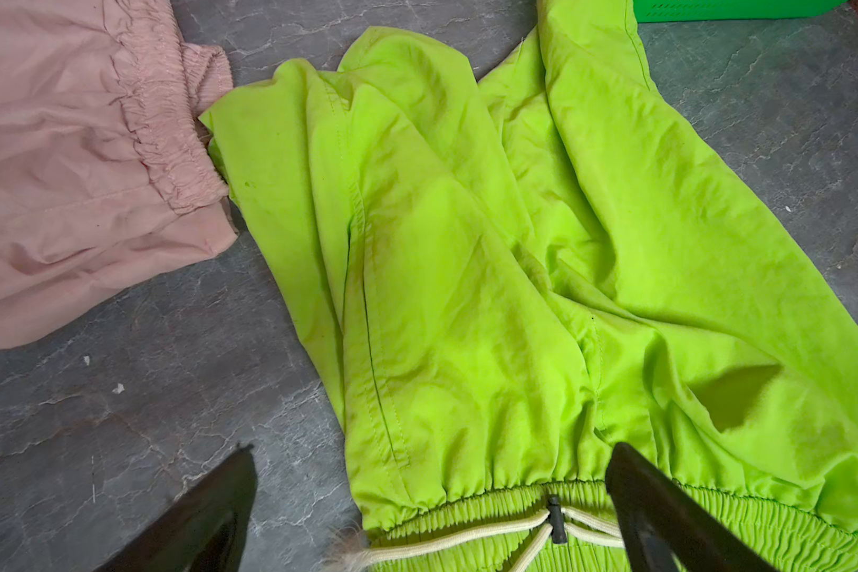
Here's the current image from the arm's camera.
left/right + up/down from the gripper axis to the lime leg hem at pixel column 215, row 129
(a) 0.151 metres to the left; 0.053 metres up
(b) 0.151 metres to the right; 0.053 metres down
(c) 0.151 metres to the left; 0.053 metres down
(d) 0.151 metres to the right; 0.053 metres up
a
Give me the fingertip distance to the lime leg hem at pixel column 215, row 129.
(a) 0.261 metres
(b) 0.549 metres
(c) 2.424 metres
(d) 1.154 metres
a
